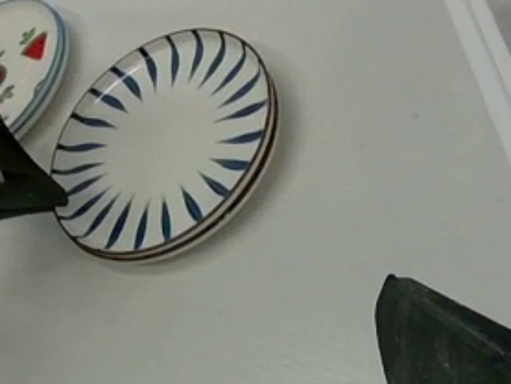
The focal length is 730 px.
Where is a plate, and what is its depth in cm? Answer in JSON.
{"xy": [165, 146], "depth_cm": 58.2}
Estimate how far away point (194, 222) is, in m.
0.517
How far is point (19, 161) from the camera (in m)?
0.547
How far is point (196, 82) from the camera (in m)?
0.599
